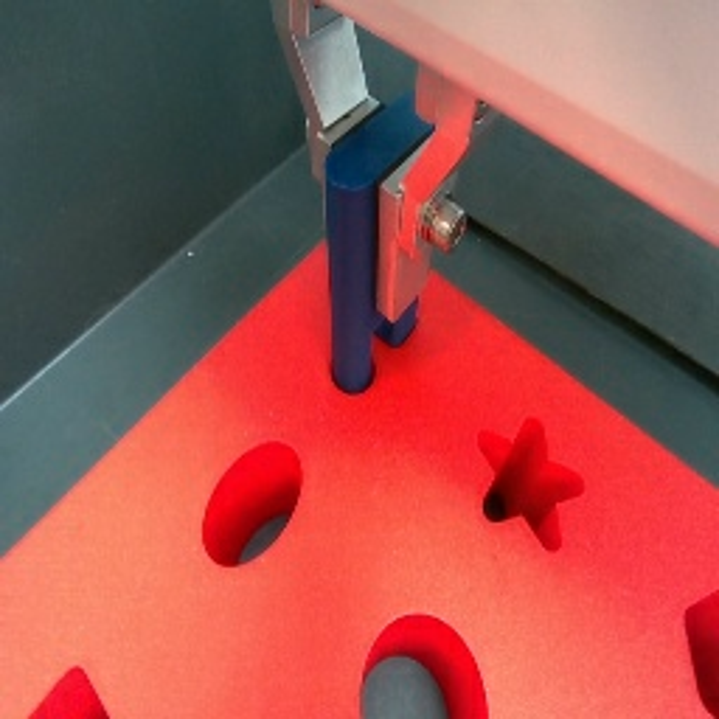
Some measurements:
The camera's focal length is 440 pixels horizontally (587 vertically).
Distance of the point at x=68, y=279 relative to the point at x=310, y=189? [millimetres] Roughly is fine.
151
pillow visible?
No
